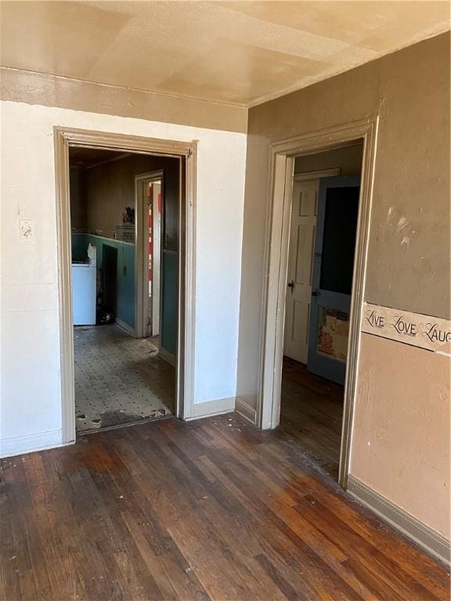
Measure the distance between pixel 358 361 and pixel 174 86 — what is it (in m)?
2.06

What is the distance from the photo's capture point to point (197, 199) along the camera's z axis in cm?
333

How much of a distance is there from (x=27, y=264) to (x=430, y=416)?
8.01ft

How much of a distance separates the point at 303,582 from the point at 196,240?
2247mm

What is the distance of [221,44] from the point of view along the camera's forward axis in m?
2.18

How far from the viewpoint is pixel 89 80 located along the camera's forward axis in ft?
9.25

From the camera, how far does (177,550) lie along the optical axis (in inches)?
85.7

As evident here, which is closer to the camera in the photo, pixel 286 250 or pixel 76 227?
pixel 286 250

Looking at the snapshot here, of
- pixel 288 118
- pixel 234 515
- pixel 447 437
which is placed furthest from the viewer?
pixel 288 118

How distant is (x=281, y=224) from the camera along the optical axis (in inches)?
127

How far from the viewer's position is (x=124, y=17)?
192 centimetres

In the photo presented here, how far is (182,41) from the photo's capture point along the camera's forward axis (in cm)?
216

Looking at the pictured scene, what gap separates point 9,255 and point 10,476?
1.34 m

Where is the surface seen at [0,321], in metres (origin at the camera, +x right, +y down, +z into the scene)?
(-1.39, 0.13, 2.81)

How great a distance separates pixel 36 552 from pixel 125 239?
4498 mm

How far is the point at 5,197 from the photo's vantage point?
2721 millimetres

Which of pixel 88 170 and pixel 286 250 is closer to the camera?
pixel 286 250

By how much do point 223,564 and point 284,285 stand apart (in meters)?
1.87

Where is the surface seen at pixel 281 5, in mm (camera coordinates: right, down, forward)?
(218, -1149, 1765)

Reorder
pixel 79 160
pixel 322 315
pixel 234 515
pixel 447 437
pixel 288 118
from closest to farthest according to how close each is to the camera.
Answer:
pixel 447 437 → pixel 234 515 → pixel 288 118 → pixel 322 315 → pixel 79 160

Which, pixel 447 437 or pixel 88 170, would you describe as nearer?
pixel 447 437

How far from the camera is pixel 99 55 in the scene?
7.83 ft

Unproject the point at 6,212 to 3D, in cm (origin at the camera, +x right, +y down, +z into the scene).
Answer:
(-132, -53, 273)
